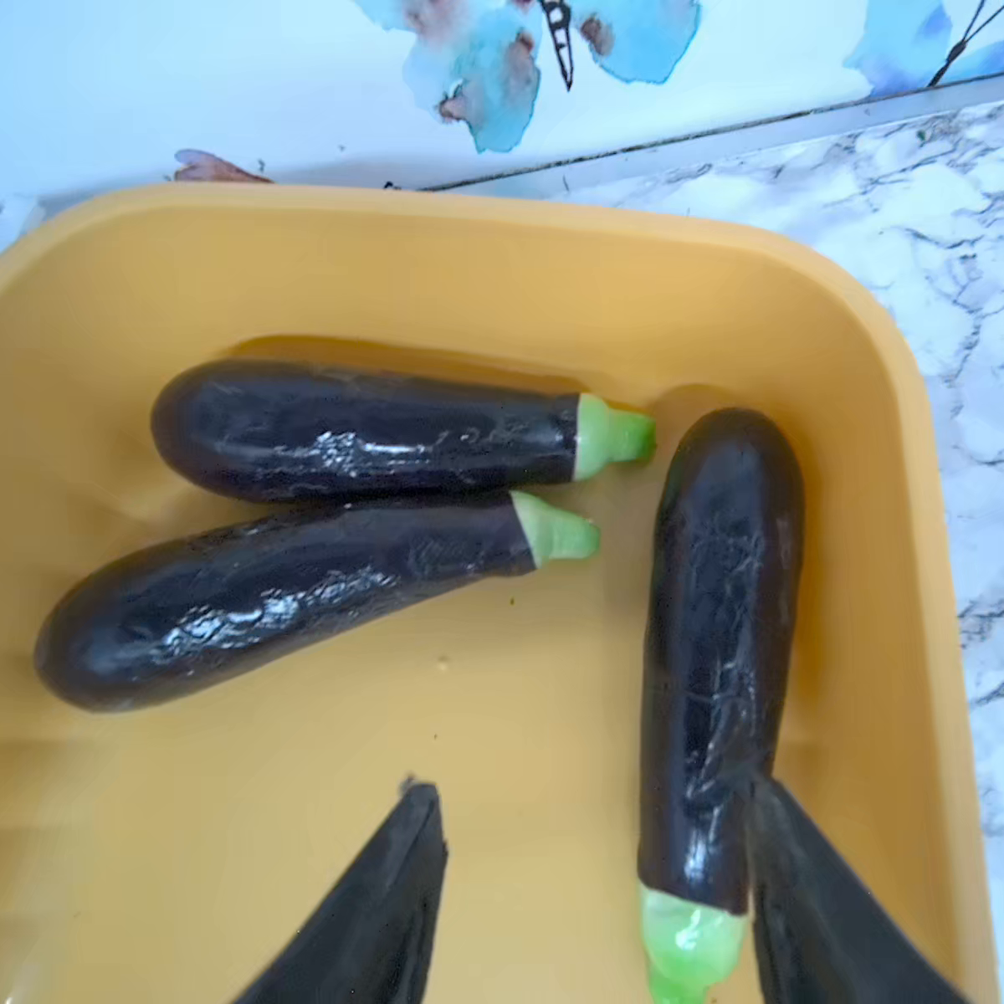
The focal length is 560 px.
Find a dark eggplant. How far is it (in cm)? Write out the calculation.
Position in the image: (729, 531)
Opposite edges: (643, 700), (782, 713)
Size in the image = √((782 − 643)² + (713 − 700)²) = 140 px
Real size ≈ 3.8 cm
Depth = focal length × real size ÷ size in the image = 560 × 3.8 ÷ 140 = 15.2 cm
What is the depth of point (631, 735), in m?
0.176
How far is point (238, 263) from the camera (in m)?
0.179
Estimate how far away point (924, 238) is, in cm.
23.3
